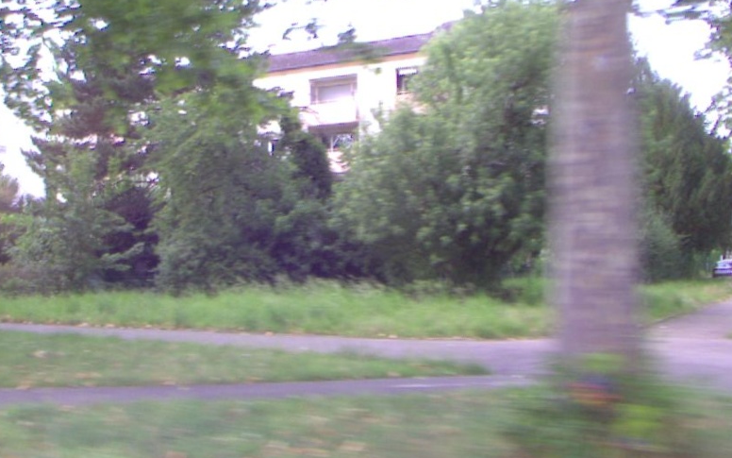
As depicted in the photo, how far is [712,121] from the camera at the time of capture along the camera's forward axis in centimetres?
4881

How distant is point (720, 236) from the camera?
50691 millimetres

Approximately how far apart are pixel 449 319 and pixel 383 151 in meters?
6.99

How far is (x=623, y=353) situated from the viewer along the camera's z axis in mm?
5940

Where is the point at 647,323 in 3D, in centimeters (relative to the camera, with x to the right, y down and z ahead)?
(175, 58, 614)

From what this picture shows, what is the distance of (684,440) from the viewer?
5496 mm

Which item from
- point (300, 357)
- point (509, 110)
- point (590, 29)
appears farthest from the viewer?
point (509, 110)

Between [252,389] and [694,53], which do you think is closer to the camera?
[252,389]

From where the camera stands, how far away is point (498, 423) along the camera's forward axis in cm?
723

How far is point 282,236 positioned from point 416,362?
1558 cm

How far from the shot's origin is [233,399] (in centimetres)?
913

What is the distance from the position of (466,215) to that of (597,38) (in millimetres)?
18992

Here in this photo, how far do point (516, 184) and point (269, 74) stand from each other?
10775mm

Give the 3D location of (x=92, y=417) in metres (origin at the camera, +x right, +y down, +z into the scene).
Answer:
(-2.23, 1.47, 7.27)

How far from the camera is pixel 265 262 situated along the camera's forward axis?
90.8ft

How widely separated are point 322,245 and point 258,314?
814 cm

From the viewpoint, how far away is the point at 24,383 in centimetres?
1055

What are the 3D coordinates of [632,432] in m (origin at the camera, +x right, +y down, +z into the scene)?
(1.49, 1.11, 5.47)

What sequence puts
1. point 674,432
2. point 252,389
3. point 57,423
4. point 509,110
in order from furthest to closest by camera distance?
point 509,110
point 252,389
point 57,423
point 674,432

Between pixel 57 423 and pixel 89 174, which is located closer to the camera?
pixel 57 423

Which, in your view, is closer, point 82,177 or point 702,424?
point 702,424

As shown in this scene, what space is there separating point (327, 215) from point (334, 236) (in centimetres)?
132

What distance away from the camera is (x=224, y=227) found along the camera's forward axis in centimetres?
2715
